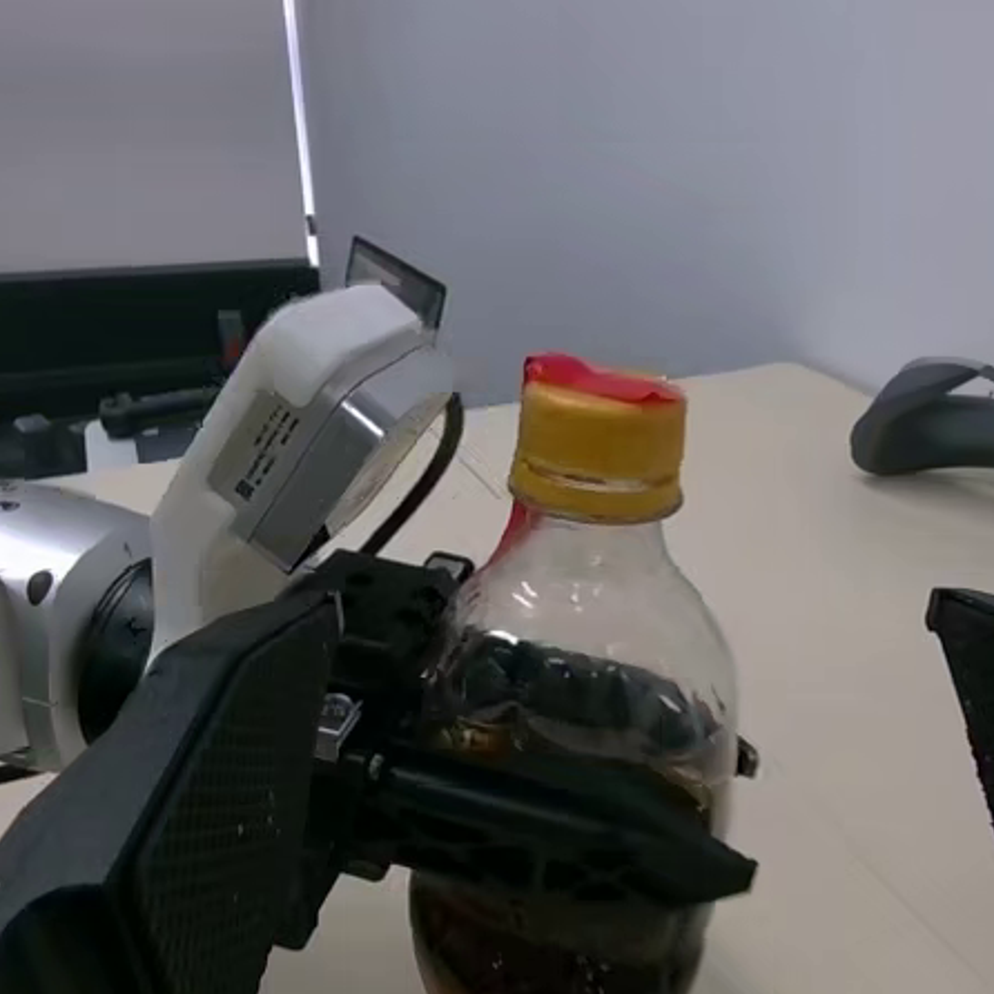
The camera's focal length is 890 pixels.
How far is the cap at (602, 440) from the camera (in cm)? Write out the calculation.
Actual span ≈ 2.7 cm
Edges: (521, 430), (682, 451)
Span in pixels = √((682 - 521)² + (451 - 430)²) = 162 px
Distance from the camera = focal length × actual span / span in pixels = 890 × 2.7 / 162 = 14.8 cm
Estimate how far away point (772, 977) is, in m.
0.28
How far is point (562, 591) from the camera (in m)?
0.16
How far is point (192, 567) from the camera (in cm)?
16.5
